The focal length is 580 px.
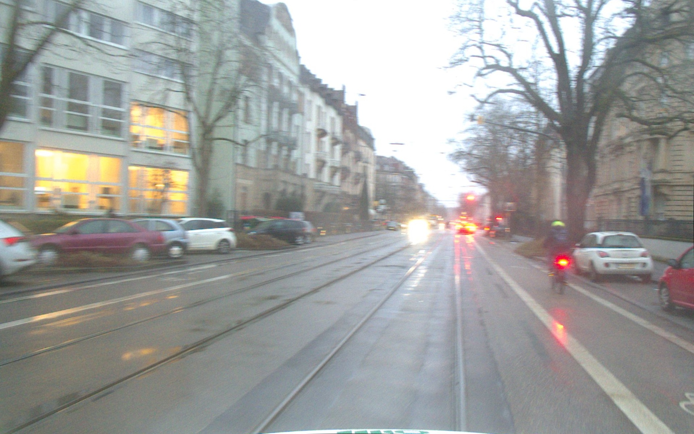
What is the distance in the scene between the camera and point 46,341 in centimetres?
675

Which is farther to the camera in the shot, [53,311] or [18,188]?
[18,188]

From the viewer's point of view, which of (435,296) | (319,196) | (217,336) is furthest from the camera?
(319,196)

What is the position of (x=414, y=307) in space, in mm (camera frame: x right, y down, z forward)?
(1097, 1583, 10332)

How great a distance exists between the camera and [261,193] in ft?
165

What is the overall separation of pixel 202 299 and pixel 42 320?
2755 millimetres

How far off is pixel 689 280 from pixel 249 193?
40.8 m

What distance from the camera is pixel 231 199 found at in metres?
44.9

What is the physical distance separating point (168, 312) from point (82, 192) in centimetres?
2680

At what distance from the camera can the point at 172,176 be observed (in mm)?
33987

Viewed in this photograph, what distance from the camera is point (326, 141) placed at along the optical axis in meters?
76.4

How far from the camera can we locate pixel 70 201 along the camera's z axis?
2860 cm

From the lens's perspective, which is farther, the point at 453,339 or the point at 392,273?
the point at 392,273

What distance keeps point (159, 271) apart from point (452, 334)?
415 inches

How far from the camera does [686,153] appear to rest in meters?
43.7

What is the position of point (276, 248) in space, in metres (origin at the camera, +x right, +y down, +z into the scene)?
(-3.71, 1.62, 28.49)

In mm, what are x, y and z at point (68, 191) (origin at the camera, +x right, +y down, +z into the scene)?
(-15682, -1144, 32198)

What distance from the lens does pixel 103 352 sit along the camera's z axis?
6401 mm

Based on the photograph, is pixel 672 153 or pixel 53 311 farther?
pixel 672 153

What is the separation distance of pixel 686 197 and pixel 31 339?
154 feet

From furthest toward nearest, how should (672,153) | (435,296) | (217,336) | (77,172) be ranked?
(672,153), (77,172), (435,296), (217,336)

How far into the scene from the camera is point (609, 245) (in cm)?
1782

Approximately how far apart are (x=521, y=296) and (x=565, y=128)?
14.3 metres
